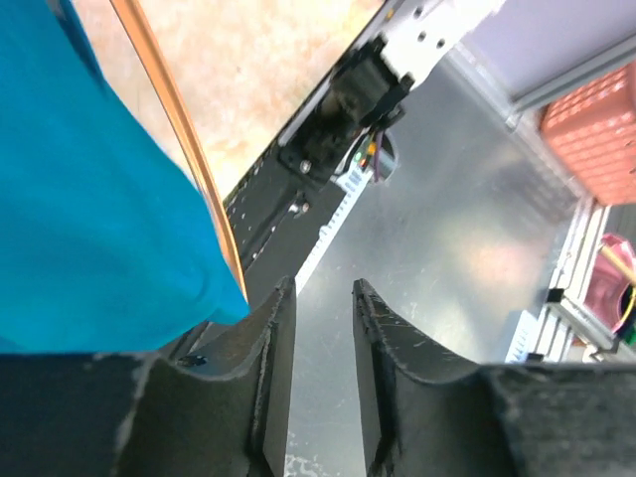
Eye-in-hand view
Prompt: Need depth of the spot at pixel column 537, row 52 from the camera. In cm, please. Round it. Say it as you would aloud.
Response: sixty-two centimetres

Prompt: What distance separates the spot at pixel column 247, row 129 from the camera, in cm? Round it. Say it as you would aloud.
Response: forty-eight centimetres

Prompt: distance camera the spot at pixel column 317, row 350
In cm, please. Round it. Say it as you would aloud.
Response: forty-seven centimetres

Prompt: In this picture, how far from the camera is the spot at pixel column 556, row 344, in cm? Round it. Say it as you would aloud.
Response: sixty-five centimetres

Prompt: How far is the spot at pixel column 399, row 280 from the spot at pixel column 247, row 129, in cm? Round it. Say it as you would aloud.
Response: twenty-eight centimetres

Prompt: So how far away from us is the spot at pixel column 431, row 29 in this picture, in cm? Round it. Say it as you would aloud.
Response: thirty-six centimetres

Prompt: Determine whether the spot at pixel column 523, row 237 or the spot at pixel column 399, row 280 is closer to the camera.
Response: the spot at pixel column 399, row 280

